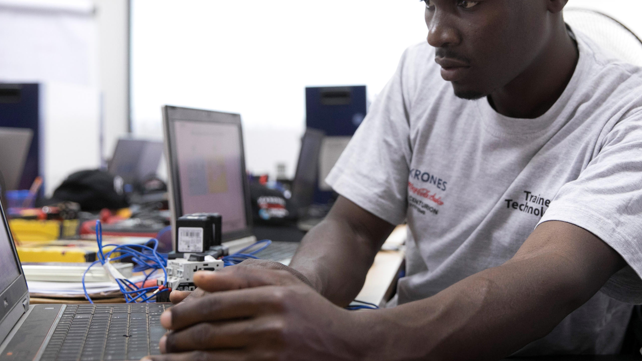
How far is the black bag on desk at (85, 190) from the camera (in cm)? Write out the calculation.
Edges: (51, 200), (127, 200)
True size ≈ 28.6 cm
Apparent size = 127 - 51 = 76 px
Focal length ≈ 710 px
Distance = focal length · true size / apparent size = 710 · 28.6 / 76 = 267.2 cm
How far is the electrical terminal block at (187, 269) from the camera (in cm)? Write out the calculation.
Edges: (166, 267), (223, 267)
True size ≈ 8.8 cm
Apparent size = 223 - 166 = 57 px
Distance = focal length · true size / apparent size = 710 · 8.8 / 57 = 109.6 cm
